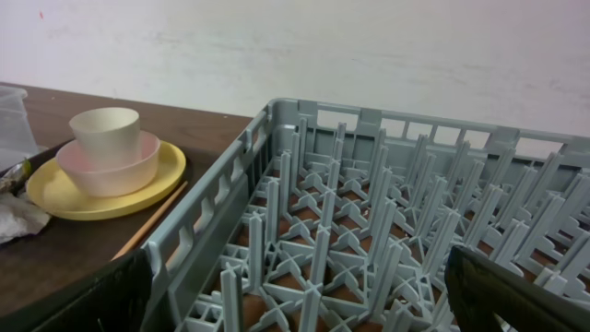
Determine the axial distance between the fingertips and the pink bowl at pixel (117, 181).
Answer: 0.243 m.
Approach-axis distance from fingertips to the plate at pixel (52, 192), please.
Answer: 0.245 m.
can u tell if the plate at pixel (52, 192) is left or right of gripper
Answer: Left.
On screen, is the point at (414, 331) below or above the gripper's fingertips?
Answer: Below.
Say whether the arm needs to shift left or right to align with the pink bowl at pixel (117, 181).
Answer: Left.
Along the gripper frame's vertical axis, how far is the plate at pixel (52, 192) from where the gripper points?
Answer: 0.112 m down.
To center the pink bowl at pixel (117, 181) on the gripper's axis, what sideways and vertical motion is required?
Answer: 0.211 m left; 0.095 m down.
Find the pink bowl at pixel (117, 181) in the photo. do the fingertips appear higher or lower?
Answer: Lower.
